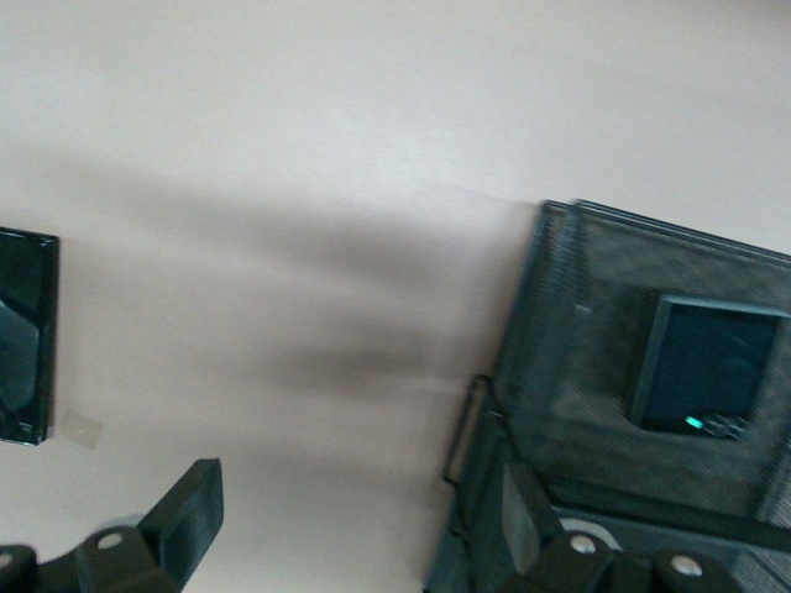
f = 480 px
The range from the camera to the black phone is 27.4 cm.
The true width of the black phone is 7.2 cm.
